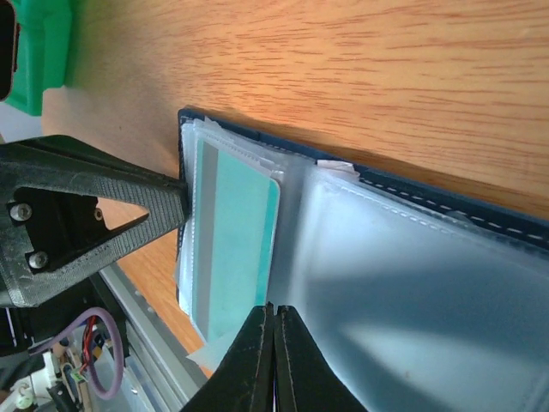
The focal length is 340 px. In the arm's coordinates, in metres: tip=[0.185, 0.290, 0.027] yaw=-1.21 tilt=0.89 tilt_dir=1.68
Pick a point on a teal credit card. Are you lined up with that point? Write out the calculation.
Teal credit card: pixel (237, 195)
Where the gripper would land if lowered vertically: (304, 308)
Offset right in the picture ≈ -0.027 m
Offset up in the picture ≈ 0.030 m
Picture right, in the arm's axes = (cos(yaw), sin(yaw)) = (cos(-1.21), sin(-1.21)) = (0.353, -0.936)
Picture up, in the arm's axes = (-sin(yaw), cos(yaw)) = (0.936, 0.353)
Move = offset right * picture right + offset up * picture up = -0.027 * (0.353, -0.936) + 0.030 * (0.936, 0.353) = (0.019, 0.036) m
Goal = tip + move = (0.185, 0.290) + (0.019, 0.036) = (0.204, 0.326) m
Length of the move = sqrt(0.019^2 + 0.036^2) = 0.041 m
Lined up (within 0.02 m)? 0.041 >= 0.02, so no
